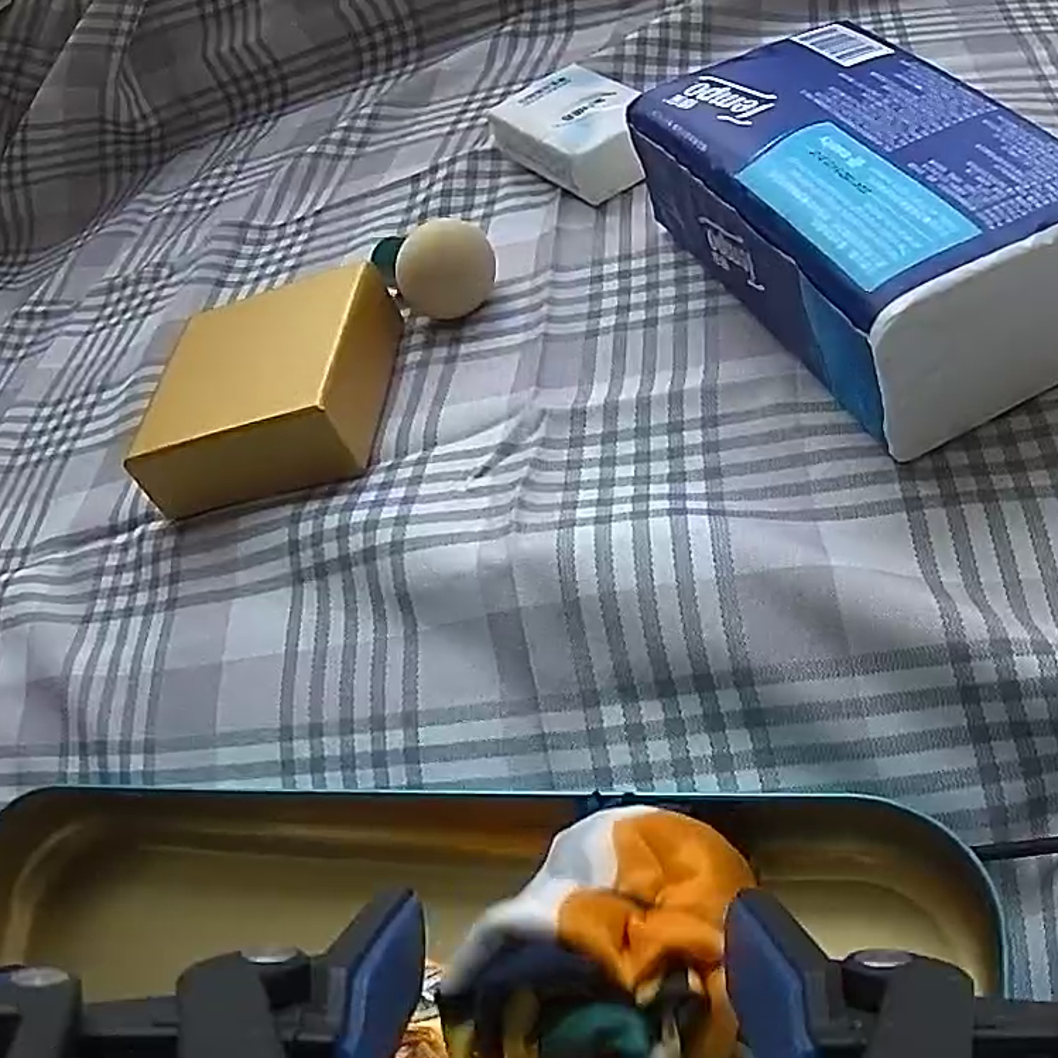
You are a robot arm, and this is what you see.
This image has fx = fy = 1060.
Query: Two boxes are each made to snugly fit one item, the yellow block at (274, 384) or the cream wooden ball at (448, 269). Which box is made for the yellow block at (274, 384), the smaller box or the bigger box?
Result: The bigger box.
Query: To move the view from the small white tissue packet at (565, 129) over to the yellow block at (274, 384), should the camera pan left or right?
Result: Left.
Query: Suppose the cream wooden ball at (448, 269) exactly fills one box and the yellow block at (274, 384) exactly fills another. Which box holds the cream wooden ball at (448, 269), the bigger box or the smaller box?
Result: The smaller box.
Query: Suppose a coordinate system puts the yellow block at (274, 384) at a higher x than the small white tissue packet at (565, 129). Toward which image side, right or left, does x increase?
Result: Left.
